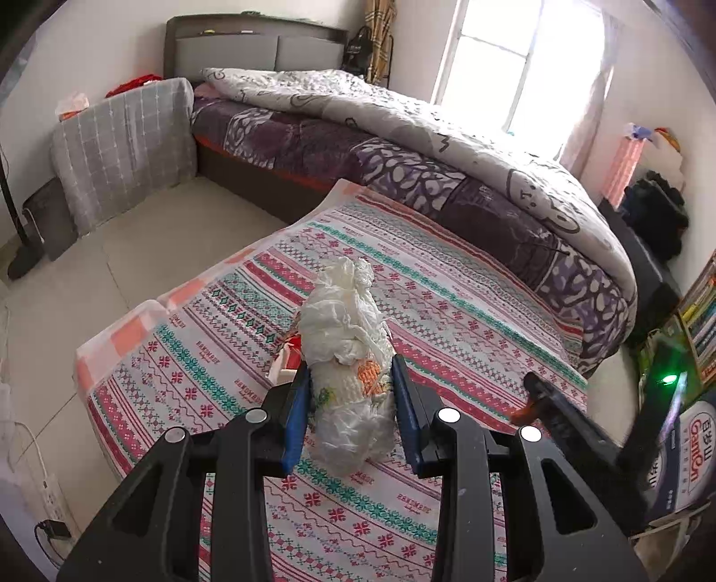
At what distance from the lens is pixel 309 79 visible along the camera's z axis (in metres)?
1.217

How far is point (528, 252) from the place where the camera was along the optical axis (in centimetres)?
48.4

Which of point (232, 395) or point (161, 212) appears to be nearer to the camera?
point (232, 395)

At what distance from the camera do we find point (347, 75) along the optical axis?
149.2 cm

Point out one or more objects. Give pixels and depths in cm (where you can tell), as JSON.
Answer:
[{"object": "patterned tablecloth", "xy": [447, 313], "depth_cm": 39.2}, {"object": "crumpled white tissue wad", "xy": [343, 323], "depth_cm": 10.7}, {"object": "water carton", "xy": [688, 461]}, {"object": "grey covered stand", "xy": [120, 147]}]

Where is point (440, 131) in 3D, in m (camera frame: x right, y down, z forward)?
(0.227, -0.427, 0.598)

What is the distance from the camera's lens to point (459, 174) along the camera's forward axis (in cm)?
57.9

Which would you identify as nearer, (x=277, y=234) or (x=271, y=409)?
(x=271, y=409)

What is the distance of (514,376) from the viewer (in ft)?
1.110

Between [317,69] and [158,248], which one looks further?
[317,69]

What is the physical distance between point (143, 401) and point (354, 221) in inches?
17.83

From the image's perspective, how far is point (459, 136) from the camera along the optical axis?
23.67 inches

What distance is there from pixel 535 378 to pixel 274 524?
27.7 cm

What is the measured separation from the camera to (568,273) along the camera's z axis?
0.452 m

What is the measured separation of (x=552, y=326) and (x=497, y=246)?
20.0 centimetres

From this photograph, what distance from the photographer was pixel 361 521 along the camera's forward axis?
200 mm

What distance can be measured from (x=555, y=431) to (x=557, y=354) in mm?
347

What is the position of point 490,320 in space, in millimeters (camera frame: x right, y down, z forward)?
(212, 37, 388)
